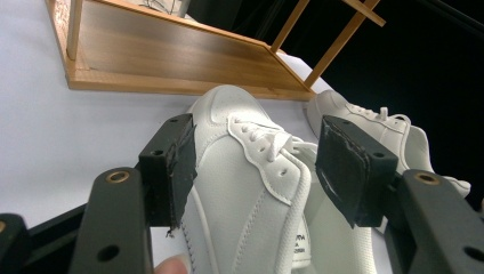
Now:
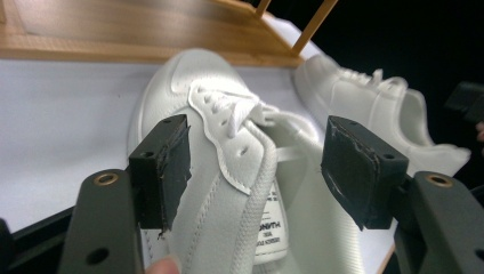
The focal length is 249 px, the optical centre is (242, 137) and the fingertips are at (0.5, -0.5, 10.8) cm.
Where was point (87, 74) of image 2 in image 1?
[134, 103]
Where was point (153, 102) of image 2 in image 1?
[195, 130]
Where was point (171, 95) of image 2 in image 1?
[212, 124]
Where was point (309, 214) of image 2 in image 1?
[329, 231]
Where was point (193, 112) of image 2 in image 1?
[233, 140]
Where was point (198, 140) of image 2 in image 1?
[241, 163]
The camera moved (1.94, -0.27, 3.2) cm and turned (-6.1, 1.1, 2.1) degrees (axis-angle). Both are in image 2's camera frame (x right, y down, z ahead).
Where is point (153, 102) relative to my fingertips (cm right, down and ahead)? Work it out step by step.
Same point in image 1: (195, 130)
Lens distortion: small
Corrected for the turn = (195, 130) rotated by (6.1, -1.1, -2.1) degrees = (189, 105)
Parallax in x = 189 - 153 = 36 px
Pixels from centre = 189 - 242 = -53 px
Depth = (focal length * move right - pixels from centre * move ahead) / parallax = (249 * 1.94 - (-53) * 3.2) / 36 = (483.06 - (-169.6)) / 36 = 652.66 / 36 = 18.1 cm
Right of the camera = (x - centre x) * depth / focal length = (153 - 242) * 18.1 / 249 = -6.5 cm
Down from the camera = (y - centre y) * depth / focal length = (102 - 137) * 18.1 / 249 = -2.5 cm
From the fingertips = (right, down, depth) - fingertips = (-6.5, -2.5, 18.1) - (0.5, -0.5, 10.8) = (-7.0, -2.0, 7.3) cm
If I closed now, would that point be between the fingertips? no
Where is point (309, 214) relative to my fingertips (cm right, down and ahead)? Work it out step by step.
Same point in image 1: (329, 231)
Lens distortion: small, but there's too little parallax to triangulate reliably
Depth by eye: about 15.4 cm
Right of the camera = (x - centre x) * depth / focal length = (309 - 242) * 15.4 / 249 = 4.1 cm
Down from the camera = (y - centre y) * depth / focal length = (214 - 137) * 15.4 / 249 = 4.8 cm
From the fingertips = (right, down, depth) - fingertips = (4.1, 4.8, 15.4) - (0.5, -0.5, 10.8) = (3.6, 5.3, 4.6) cm
If I closed now, would that point be between the fingertips? no
